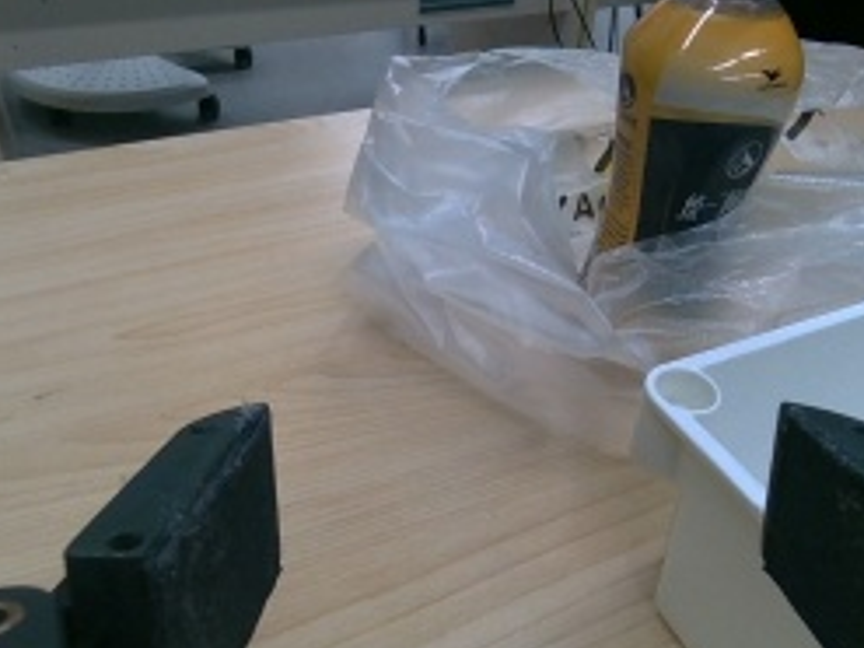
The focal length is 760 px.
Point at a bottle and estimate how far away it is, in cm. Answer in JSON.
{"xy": [715, 57], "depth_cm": 22.6}
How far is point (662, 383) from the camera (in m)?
0.20
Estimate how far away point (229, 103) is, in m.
1.87
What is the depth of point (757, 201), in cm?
22.9
